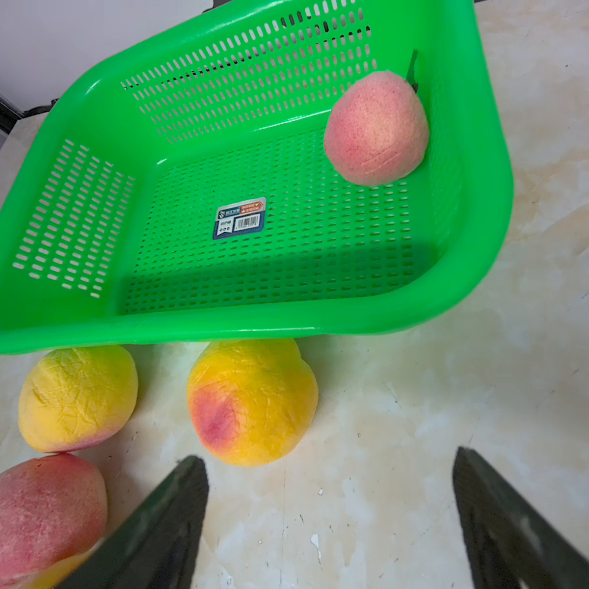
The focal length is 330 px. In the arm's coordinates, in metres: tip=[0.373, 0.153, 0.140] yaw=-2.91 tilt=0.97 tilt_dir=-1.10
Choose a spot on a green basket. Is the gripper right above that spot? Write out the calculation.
Green basket: pixel (187, 127)
Where the gripper would land: (399, 469)
Offset right in the image ≈ -0.193 m
Offset up in the image ≈ 0.302 m
Image right, in the arm's axes = (cos(yaw), sin(yaw)) = (cos(-2.91), sin(-2.91)) = (-0.973, -0.230)
Image up, in the arm's axes = (-sin(yaw), cos(yaw)) = (0.230, -0.973)
Move = offset right × image right + offset up × image up = -0.193 × (-0.973, -0.230) + 0.302 × (0.230, -0.973) = (0.257, -0.249) m
Target = tip + move = (0.373, 0.153) + (0.257, -0.249) = (0.630, -0.096) m
Length of the move = √(0.257² + (-0.249)²) = 0.358 m
Lined up (within 0.02 m)? 0.358 ≥ 0.02, so no
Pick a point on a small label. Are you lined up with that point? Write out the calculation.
Small label: pixel (239, 219)
Where the gripper would land: (399, 469)
Offset right in the image ≈ -0.133 m
Offset up in the image ≈ 0.197 m
Image right, in the arm's axes = (cos(yaw), sin(yaw)) = (cos(-2.91), sin(-2.91)) = (-0.973, -0.230)
Image up, in the arm's axes = (-sin(yaw), cos(yaw)) = (0.230, -0.973)
Move = offset right × image right + offset up × image up = -0.133 × (-0.973, -0.230) + 0.197 × (0.230, -0.973) = (0.175, -0.161) m
Target = tip + move = (0.373, 0.153) + (0.175, -0.161) = (0.548, -0.008) m
Length of the move = √(0.175² + (-0.161)²) = 0.238 m
Lined up (within 0.02 m)? 0.238 ≥ 0.02, so no
